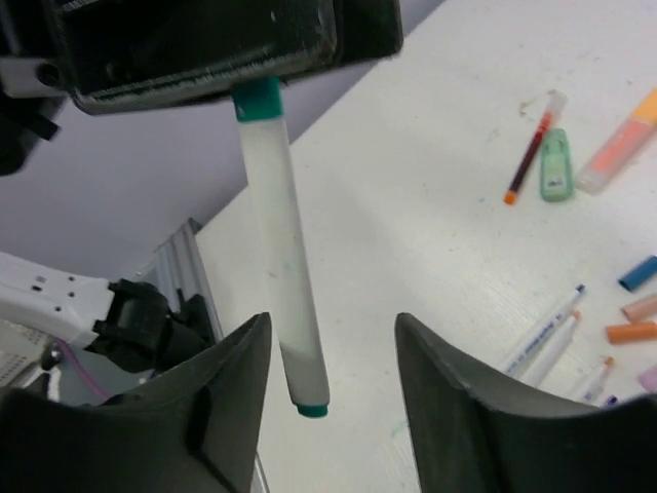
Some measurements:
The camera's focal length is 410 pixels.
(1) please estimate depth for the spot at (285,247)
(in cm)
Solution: The spot at (285,247) sits about 10.7 cm away.
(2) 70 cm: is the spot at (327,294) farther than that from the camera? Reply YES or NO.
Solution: NO
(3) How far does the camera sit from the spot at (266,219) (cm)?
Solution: It's about 10.5 cm away.
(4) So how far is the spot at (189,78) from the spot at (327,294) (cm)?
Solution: About 39.8 cm.
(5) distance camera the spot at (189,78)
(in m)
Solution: 0.091 m from the camera.
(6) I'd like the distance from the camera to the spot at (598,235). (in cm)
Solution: The spot at (598,235) sits about 34.2 cm away.
